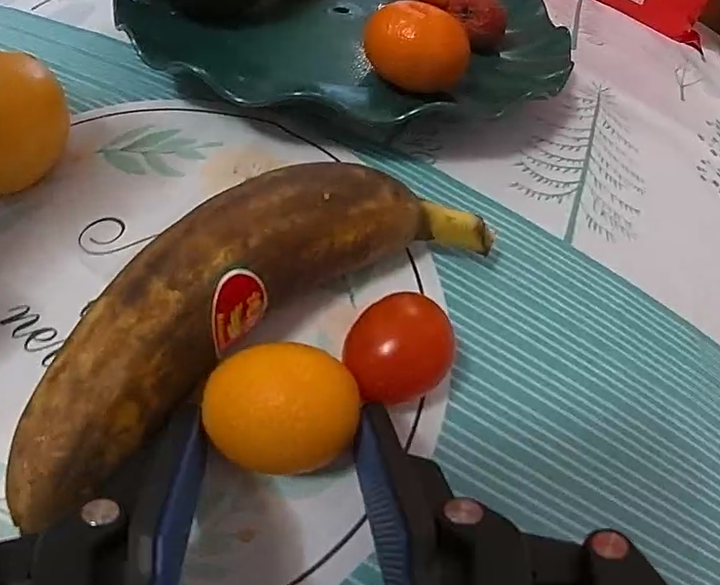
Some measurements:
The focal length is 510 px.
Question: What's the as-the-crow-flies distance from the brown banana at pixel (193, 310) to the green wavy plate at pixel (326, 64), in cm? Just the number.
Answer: 15.2

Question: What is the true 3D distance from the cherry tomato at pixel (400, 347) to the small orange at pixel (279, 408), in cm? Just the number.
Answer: 3.4

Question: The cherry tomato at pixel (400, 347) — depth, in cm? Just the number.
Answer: 12.0

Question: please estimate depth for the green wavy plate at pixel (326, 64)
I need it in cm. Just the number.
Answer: 21.2

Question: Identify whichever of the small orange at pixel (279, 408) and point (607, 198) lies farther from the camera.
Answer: point (607, 198)

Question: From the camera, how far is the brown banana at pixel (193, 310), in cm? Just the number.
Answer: 10.8

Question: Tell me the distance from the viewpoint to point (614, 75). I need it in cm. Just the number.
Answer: 27.5

